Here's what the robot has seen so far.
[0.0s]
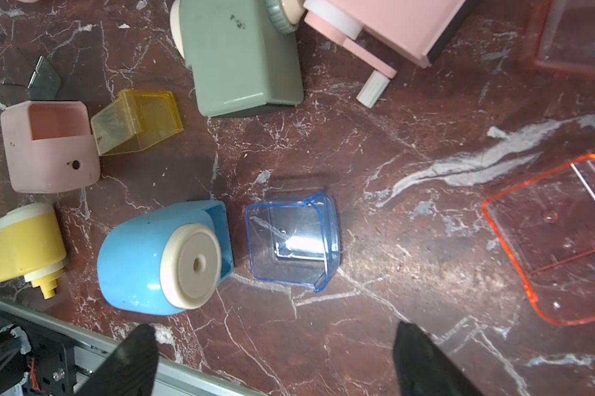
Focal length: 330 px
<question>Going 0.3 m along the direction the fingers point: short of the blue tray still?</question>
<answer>No.</answer>
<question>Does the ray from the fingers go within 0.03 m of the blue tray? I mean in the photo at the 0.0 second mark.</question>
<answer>No.</answer>
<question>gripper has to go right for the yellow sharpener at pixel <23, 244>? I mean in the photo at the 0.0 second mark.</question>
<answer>No.</answer>
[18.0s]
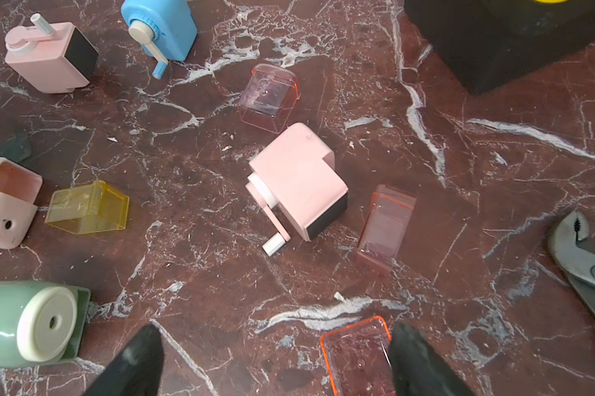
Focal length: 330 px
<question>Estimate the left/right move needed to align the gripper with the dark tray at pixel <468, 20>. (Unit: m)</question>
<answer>0.17 m right.</answer>
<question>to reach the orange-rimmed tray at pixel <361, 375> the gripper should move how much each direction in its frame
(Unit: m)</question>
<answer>0.07 m right / 0.17 m down / 0.10 m forward.</answer>
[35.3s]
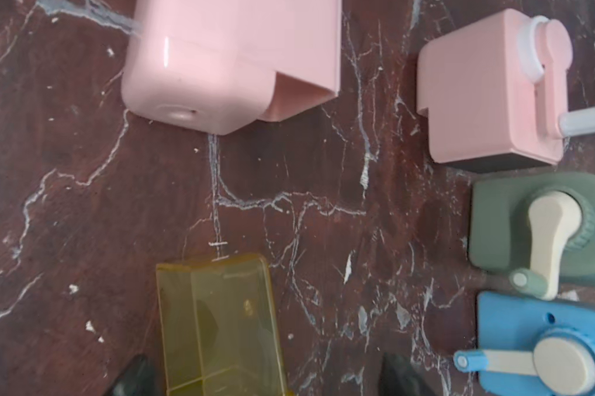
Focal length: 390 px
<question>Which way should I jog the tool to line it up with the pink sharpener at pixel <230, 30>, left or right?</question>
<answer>Left.</answer>
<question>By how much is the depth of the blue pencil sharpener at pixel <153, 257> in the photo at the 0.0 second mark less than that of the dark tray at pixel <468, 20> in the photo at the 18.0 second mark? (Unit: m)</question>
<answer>0.10 m.</answer>
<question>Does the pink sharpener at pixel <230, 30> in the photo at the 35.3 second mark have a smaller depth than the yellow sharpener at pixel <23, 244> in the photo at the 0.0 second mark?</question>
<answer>Yes.</answer>
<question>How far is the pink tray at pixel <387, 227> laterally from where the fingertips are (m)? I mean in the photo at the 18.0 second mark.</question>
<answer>0.09 m right.</answer>
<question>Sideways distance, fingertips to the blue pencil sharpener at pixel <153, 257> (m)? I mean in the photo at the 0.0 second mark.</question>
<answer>0.07 m left.</answer>
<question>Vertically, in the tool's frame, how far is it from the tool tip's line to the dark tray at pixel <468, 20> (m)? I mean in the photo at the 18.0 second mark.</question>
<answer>0.05 m up.</answer>
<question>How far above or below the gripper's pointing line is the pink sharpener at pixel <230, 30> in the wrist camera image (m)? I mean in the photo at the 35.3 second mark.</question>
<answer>0.06 m up.</answer>
